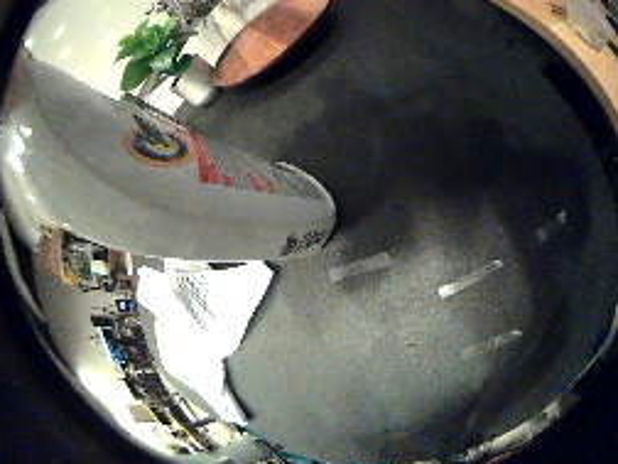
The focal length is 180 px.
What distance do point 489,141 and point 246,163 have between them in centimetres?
17.6

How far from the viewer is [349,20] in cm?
14.3

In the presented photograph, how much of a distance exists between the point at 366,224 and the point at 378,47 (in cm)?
20.0

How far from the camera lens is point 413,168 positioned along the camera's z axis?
0.122 metres

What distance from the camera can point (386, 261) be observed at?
0.136 meters

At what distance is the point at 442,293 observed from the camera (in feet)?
0.376

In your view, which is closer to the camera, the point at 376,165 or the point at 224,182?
the point at 224,182

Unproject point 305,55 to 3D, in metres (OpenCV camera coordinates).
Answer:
(-0.013, -0.244, 0.181)

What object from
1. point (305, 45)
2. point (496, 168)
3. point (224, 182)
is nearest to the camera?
point (224, 182)

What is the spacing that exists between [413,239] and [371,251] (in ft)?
0.108

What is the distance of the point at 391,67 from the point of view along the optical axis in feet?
0.404

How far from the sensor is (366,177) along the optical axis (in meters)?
0.142

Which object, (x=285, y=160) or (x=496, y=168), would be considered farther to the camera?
(x=285, y=160)

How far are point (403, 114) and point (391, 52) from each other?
88 millimetres

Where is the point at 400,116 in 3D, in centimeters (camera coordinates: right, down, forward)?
(8.0, -9.5, 12.4)

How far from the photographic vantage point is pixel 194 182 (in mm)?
55

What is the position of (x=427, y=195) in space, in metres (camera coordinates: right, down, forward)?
(0.088, -0.023, 0.118)

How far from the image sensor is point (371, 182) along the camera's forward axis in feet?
0.461

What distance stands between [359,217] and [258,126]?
0.591ft

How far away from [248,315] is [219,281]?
48mm

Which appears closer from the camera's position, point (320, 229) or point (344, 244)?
point (320, 229)

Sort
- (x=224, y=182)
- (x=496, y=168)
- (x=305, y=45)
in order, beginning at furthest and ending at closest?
(x=305, y=45)
(x=496, y=168)
(x=224, y=182)

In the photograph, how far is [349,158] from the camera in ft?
0.492
